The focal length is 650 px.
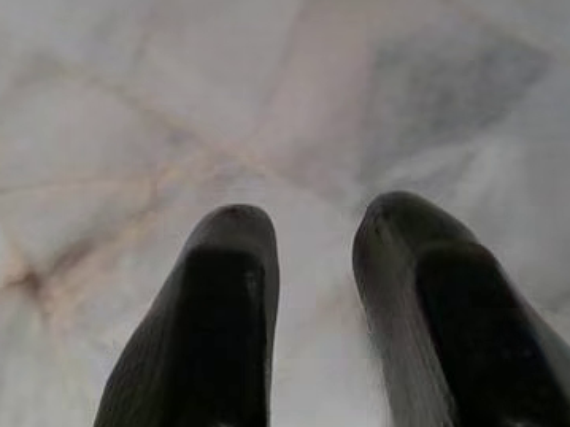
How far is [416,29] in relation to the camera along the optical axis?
0.66 m

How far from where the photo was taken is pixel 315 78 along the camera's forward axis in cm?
66.6

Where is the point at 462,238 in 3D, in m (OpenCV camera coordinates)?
(0.022, 0.003, 0.080)

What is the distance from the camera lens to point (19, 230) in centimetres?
66.6

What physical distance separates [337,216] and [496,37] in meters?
0.25

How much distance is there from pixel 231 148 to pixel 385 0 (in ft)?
0.73

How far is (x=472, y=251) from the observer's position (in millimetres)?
76

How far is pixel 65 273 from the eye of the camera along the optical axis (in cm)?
66.3

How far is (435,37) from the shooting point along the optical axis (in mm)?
663

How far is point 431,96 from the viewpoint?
0.66 metres

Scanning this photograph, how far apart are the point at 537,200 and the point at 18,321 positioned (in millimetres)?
543

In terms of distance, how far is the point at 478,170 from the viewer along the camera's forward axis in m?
0.66

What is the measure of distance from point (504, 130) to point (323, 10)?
22.4 cm

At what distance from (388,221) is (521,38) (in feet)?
2.12

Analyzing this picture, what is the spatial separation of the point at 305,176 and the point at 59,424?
352mm

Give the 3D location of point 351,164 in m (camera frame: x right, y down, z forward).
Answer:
(0.068, -0.051, 0.662)

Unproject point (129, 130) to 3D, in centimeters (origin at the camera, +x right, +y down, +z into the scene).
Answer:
(-16.3, -8.7, 66.9)

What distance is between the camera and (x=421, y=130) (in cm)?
66.1
